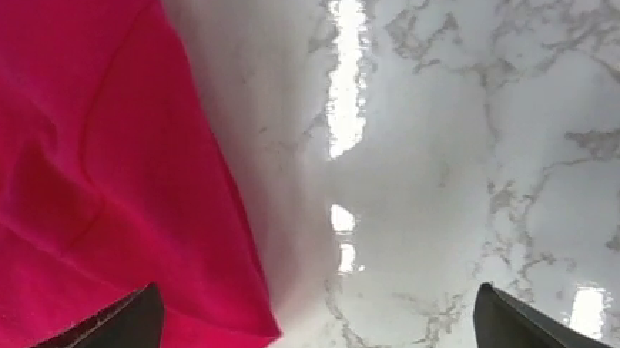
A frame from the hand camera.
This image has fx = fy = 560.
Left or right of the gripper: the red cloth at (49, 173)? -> left
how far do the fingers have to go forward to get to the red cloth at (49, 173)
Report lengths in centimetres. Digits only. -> 5.0
